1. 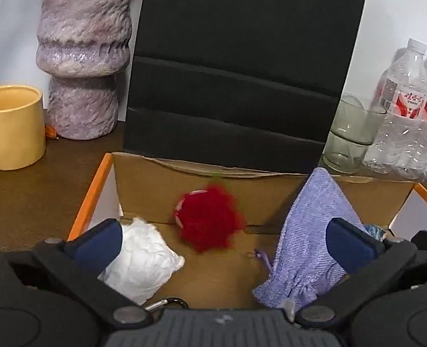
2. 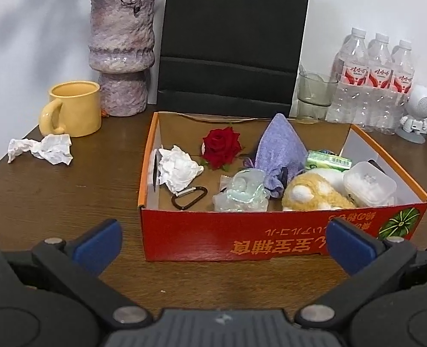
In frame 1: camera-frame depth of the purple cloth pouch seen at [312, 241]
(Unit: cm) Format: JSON {"answer_cm": 23.9}
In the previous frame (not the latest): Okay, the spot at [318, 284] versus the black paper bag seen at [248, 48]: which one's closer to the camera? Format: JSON {"answer": "spot at [318, 284]"}
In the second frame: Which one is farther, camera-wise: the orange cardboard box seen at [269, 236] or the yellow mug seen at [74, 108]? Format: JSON {"answer": "yellow mug"}
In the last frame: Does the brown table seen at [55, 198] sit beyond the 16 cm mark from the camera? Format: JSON {"answer": true}
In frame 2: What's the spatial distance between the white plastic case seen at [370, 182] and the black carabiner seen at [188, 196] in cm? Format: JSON {"answer_cm": 22.5}
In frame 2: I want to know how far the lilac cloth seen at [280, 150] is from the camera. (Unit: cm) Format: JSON {"answer_cm": 43.9}
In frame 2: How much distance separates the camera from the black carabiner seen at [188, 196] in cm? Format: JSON {"answer_cm": 41.5}
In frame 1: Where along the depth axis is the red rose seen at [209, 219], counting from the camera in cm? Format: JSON {"answer_cm": 26.3}
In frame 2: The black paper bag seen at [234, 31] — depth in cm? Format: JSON {"answer_cm": 52.6}
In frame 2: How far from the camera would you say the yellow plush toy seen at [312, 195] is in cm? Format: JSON {"answer_cm": 34.8}
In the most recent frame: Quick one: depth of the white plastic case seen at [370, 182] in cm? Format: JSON {"answer_cm": 32.7}
